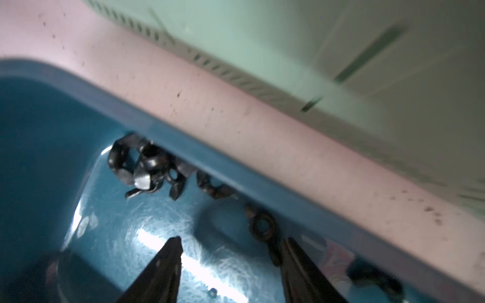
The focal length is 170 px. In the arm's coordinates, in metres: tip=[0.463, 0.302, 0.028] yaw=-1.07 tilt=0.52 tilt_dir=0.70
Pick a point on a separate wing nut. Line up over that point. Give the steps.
Separate wing nut: at (262, 228)
Spot straight below the gripper: (237, 238)
Error right in the picture ≈ 0.015 m
Error up in the picture ≈ 0.007 m
Picture right, in the arm's axes = (cos(yaw), sin(yaw)) = (cos(-1.07), sin(-1.07)) = (0.480, -0.877)
Picture up, in the arm's axes = (-sin(yaw), cos(yaw)) = (0.877, 0.480)
Move = error right × picture right + error up × picture up = 0.015 × (0.480, -0.877) + 0.007 × (0.877, 0.480) = (0.013, -0.010) m
Target = tip + move = (0.463, 0.302) + (0.013, -0.010) = (0.476, 0.292) m
Length of the move = √(0.013² + (-0.010)²) = 0.016 m
Lined up before moving (within 0.02 m)? 0.016 < 0.02, so yes
